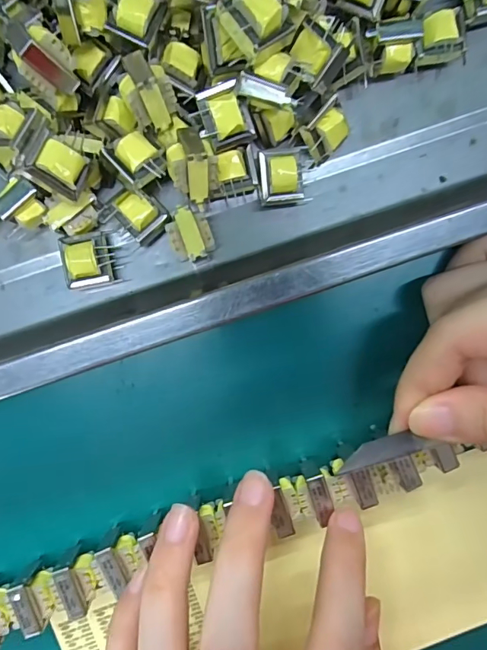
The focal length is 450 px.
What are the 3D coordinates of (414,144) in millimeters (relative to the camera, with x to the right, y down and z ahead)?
(70, -74, 182)

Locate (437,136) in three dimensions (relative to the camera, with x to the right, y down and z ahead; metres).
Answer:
(0.079, -0.077, 0.182)

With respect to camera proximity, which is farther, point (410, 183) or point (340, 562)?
point (410, 183)

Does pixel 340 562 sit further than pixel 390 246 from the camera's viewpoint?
No

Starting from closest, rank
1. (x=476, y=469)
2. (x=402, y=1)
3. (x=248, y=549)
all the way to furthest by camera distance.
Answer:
(x=248, y=549), (x=402, y=1), (x=476, y=469)

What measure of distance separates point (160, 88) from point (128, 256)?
0.064 meters

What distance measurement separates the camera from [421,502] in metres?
0.191

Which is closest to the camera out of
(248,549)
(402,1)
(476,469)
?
(248,549)

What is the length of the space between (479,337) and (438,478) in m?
0.083

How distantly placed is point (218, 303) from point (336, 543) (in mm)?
95

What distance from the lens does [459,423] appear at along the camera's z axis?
0.145 meters

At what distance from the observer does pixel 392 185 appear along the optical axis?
183 mm

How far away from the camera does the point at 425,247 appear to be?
0.168m

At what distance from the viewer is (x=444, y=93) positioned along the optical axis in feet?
0.593

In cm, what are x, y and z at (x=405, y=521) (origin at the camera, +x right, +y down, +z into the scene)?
(7.0, 8.5, 19.2)

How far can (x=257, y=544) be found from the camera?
0.449ft

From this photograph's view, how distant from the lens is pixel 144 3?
0.485 ft

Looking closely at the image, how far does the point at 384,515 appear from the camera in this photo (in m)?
0.188

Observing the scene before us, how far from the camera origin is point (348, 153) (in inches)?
7.18

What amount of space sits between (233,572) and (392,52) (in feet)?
0.614

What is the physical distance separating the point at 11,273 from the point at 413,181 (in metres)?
0.169

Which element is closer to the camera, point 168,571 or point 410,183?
point 168,571

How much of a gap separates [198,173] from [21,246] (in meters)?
0.081
